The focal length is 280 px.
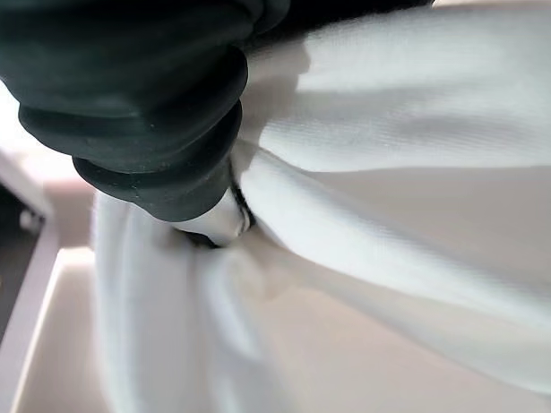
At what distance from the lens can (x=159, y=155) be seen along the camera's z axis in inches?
2.36

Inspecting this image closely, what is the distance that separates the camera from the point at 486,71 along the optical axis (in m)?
0.076

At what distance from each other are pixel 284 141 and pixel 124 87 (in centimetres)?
3.8

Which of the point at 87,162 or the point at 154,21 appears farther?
the point at 87,162

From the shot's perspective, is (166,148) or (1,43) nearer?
(1,43)

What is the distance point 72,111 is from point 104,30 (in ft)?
0.065

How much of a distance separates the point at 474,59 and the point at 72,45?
8.8 cm

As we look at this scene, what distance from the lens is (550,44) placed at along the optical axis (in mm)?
69

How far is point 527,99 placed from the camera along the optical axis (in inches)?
3.04

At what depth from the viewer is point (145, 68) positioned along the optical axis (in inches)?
1.83

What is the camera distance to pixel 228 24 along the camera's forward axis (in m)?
0.061

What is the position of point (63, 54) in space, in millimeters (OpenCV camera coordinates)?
(-30, -21, 39)

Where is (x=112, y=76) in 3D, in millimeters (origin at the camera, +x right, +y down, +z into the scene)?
(-26, -21, 44)

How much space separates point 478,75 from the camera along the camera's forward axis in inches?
3.04

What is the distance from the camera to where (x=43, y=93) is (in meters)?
0.046

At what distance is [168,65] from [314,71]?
0.033 m

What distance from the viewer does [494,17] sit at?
0.223ft

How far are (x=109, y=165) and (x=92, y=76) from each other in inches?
0.95

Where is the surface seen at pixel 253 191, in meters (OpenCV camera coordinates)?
(-0.006, -0.005, 0.082)
